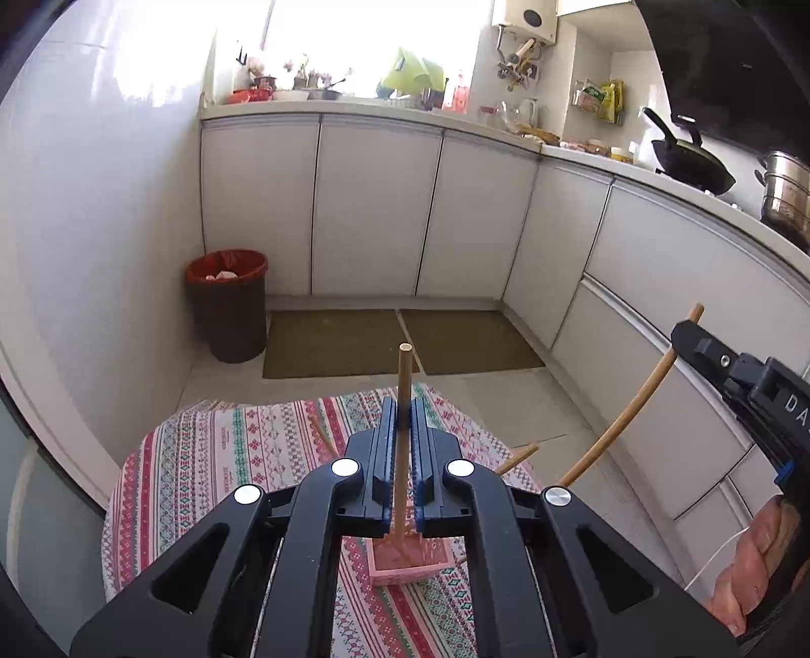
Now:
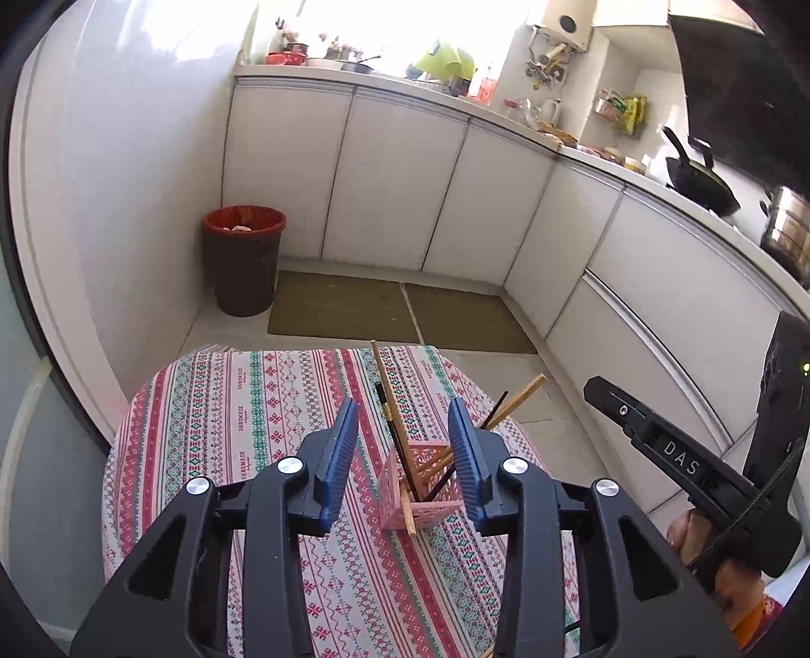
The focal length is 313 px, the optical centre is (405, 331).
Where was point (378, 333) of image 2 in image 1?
[377, 365]
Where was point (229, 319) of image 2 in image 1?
[224, 366]
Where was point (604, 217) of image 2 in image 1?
[596, 215]
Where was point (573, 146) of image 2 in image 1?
[556, 143]
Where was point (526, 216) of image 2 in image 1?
[517, 225]
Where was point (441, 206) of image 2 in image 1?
[427, 227]
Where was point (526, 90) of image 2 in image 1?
[500, 93]
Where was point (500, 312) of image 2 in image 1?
[502, 327]
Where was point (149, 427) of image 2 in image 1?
[141, 491]
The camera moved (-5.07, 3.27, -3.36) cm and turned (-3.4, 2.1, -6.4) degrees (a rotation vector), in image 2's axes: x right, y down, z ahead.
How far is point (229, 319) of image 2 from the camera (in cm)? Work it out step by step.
Match in image 1: (224, 366)
Lens distortion: too large to triangulate
Depth ≈ 88.2 cm
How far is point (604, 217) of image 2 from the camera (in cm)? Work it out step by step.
Match in image 1: (596, 215)
Lens distortion: too large to triangulate
Depth ≈ 81.3 cm
